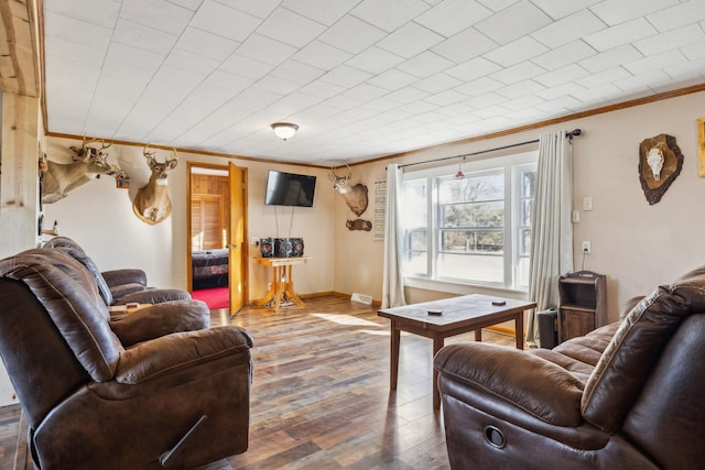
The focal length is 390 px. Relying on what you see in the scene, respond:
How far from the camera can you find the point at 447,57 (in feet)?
8.42

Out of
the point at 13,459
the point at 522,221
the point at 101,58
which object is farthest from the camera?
the point at 522,221

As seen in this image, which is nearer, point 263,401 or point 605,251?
point 263,401

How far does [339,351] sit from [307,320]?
135 centimetres

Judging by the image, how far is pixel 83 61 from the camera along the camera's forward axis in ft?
8.59

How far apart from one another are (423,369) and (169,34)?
303 cm

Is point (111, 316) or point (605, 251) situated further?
point (605, 251)

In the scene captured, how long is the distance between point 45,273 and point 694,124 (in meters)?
4.32

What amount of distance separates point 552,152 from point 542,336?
1.81m

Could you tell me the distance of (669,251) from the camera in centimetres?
328

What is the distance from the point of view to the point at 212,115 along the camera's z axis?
3.83 m

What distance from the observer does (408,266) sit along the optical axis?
5.81 m

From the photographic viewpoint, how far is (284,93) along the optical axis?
3.22 metres

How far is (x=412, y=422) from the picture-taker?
7.82 ft

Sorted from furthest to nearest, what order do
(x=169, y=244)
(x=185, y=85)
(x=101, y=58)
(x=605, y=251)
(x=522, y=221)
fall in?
(x=169, y=244) > (x=522, y=221) > (x=605, y=251) > (x=185, y=85) > (x=101, y=58)

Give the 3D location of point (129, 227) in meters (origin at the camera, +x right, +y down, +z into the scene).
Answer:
(-2.87, -0.10, 5.06)

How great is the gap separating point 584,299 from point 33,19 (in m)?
4.48

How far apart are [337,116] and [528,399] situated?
3.14 metres

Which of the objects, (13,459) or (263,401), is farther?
(263,401)

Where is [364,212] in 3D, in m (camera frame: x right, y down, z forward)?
(0.19, -0.36, 6.39)

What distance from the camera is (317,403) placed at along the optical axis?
264 centimetres

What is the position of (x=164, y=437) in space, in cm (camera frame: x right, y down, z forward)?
(-77, 83, 161)

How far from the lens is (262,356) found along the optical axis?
11.9ft
